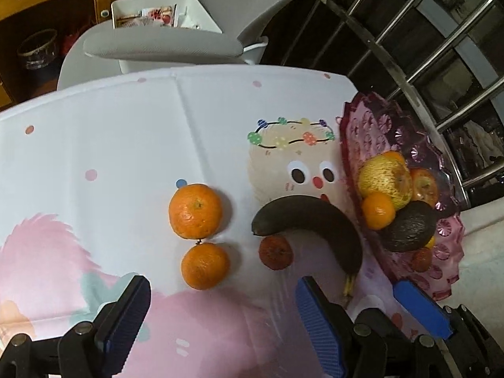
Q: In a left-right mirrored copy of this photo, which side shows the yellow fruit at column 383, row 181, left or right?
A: Left.
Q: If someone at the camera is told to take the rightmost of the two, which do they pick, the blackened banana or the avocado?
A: The avocado.
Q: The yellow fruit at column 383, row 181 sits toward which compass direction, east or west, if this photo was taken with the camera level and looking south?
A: West.
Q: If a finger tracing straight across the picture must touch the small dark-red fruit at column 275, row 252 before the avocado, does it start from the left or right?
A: Left.
